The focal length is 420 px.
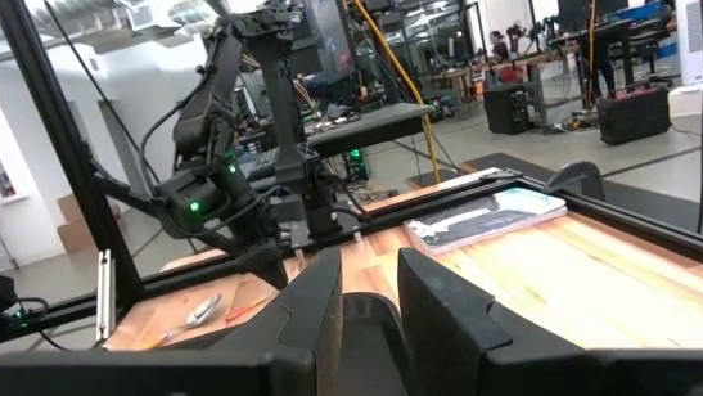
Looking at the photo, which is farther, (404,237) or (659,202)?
(659,202)

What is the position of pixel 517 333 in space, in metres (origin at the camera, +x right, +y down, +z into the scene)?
(0.026, 0.021, 0.065)

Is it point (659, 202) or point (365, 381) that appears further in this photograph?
point (659, 202)

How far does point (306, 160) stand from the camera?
69.8 cm

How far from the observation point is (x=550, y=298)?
17.86 inches

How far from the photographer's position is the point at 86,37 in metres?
4.282

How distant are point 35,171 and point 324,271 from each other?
17.939 ft

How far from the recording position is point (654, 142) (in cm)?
335.7

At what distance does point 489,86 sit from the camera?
464.7cm

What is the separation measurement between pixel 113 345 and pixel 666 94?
4222 mm

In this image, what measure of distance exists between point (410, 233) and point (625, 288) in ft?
1.108

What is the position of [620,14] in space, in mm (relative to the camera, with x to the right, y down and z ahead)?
(2518, -1718, 3925)

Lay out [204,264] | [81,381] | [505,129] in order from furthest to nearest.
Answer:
[505,129] → [204,264] → [81,381]

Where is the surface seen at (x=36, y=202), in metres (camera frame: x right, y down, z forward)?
(-3.450, 0.051, 4.397)

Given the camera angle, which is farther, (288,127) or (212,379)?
(288,127)

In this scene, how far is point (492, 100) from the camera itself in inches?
182.56

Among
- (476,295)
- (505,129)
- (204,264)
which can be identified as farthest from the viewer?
(505,129)

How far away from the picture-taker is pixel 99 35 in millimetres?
4332

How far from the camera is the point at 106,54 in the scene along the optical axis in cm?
464.8

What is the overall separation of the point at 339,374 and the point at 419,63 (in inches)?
194.45

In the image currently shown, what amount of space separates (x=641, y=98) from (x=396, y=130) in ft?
10.185

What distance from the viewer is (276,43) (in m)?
0.662

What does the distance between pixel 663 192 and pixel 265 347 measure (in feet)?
9.969
